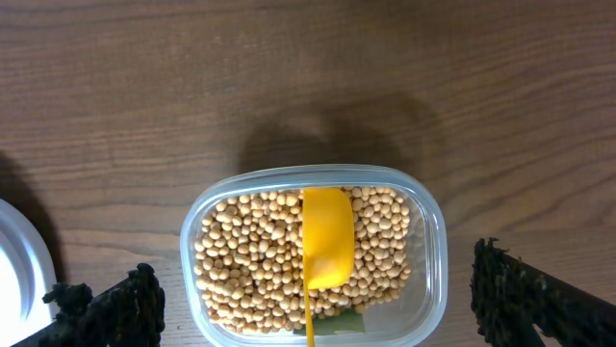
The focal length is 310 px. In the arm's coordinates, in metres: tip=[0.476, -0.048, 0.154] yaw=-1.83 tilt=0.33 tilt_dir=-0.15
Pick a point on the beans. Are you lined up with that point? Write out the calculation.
Beans: at (249, 260)
Spot straight below the gripper: (311, 211)
Offset right in the image ≈ -0.040 m
Offset up in the image ≈ -0.033 m
Image right, in the arm's axes = (cos(yaw), sin(yaw)) = (cos(-1.83), sin(-1.83)) = (-0.256, -0.967)
Image up, in the arm's axes = (-sin(yaw), cos(yaw)) = (0.967, -0.256)
Move = offset right · image right + offset up · image up = -0.040 · (-0.256, -0.967) + (-0.033) · (0.967, -0.256) = (-0.022, 0.047) m
Target = tip + move = (0.476, -0.048) + (-0.022, 0.047) = (0.454, -0.001) m
Distance to move = √((-0.022)² + 0.047²) = 0.052 m
Lined up (within 0.02 m)? 0.052 ≥ 0.02, so no
